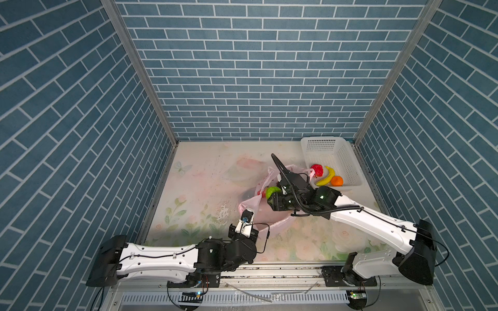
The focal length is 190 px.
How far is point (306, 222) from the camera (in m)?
0.902
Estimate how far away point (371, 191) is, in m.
1.018
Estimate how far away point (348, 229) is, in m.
0.885
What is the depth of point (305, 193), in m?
0.567
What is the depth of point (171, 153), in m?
1.241
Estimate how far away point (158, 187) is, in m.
1.078
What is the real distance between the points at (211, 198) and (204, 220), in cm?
12.2
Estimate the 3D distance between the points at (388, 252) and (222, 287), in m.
0.586
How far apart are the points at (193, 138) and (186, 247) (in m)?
0.872
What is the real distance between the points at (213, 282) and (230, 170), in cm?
54.6
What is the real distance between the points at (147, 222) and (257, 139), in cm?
77.7
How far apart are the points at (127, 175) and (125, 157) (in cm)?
7.7
